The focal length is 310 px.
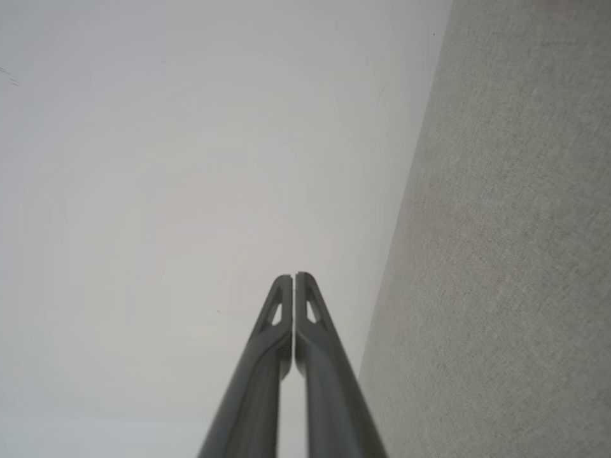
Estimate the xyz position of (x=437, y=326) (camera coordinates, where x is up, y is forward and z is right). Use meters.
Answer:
(-0.090, 0.298, 0.122)

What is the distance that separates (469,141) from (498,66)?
2.20 inches

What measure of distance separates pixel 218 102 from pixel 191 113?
0.144ft

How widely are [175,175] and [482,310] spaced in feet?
1.477

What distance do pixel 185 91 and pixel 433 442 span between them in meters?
0.520

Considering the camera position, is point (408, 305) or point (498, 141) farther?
point (408, 305)

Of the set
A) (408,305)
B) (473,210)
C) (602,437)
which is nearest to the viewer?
(602,437)

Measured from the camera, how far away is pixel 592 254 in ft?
0.493

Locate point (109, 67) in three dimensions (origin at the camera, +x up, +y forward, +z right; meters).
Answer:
(0.231, 0.428, -0.279)

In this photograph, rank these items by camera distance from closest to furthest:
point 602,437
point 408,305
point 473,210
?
1. point 602,437
2. point 473,210
3. point 408,305

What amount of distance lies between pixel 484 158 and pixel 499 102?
0.127 feet

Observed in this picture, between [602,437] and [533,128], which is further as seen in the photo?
[533,128]

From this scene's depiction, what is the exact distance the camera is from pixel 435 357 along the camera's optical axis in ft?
0.979

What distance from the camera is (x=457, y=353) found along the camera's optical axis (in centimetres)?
25.9

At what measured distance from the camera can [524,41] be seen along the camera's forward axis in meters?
0.201

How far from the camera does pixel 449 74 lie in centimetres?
30.9

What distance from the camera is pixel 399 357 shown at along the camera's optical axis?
40.1 cm

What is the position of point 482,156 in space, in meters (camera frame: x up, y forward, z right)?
(0.054, 0.239, 0.131)

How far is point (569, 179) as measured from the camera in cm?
16.4

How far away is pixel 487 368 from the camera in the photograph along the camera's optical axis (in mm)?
222

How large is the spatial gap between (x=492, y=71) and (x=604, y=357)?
195 mm

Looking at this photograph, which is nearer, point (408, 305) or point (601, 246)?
point (601, 246)

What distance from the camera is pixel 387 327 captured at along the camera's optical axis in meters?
0.466
